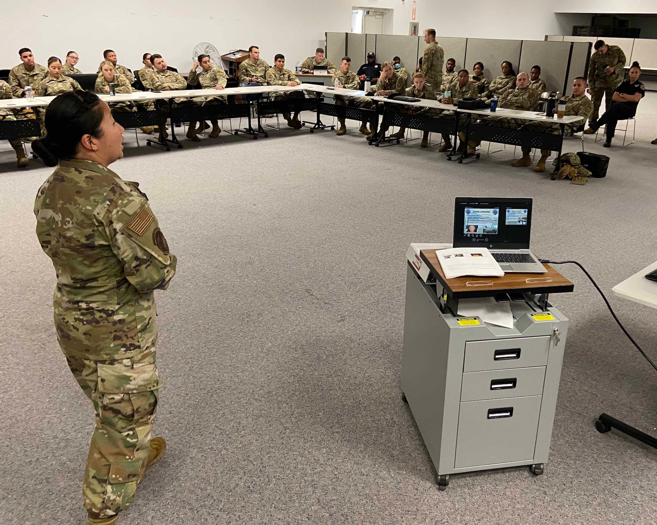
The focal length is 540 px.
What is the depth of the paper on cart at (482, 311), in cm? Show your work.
Edges: (458, 302), (512, 315)
Physical span ≈ 18.8 cm
Apparent span = √((512 - 458)² + (315 - 302)²) = 56 px
Depth = focal length · physical span / apparent span = 540 · 18.8 / 56 = 181.3 cm
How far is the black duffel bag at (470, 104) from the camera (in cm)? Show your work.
Edges: (457, 105), (486, 105)
Physical span ≈ 36.6 cm
Apparent span = 486 - 457 = 29 px
Depth = focal length · physical span / apparent span = 540 · 36.6 / 29 = 681.5 cm
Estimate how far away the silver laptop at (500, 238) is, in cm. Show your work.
Edges: (455, 198), (545, 271)
Physical span ≈ 43.6 cm
Apparent span = √((545 - 455)² + (271 - 198)²) = 116 px
Depth = focal length · physical span / apparent span = 540 · 43.6 / 116 = 203.0 cm
